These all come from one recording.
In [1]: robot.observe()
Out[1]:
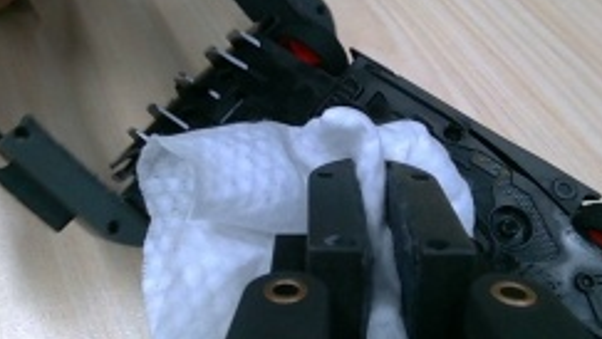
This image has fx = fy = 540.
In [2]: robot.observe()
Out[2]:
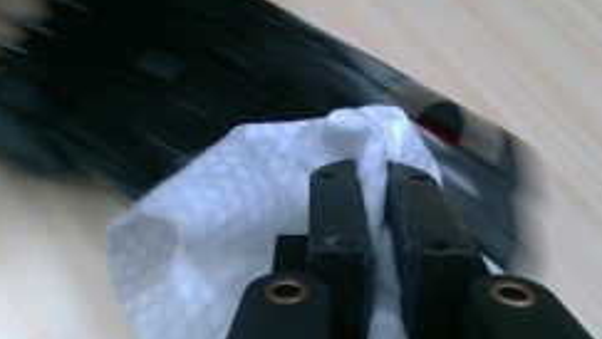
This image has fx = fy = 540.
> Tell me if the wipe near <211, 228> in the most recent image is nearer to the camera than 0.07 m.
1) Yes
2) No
2
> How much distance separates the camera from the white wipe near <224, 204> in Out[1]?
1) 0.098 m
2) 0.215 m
1
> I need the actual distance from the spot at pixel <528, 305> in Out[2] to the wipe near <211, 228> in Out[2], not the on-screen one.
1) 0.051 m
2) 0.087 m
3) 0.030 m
1
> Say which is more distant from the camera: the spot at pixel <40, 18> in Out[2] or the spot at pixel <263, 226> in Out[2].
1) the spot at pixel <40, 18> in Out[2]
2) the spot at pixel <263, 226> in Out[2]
1
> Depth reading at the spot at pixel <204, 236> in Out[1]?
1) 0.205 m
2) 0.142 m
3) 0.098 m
3
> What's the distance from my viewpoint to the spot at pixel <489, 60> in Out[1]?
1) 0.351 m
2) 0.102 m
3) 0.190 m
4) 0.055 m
3
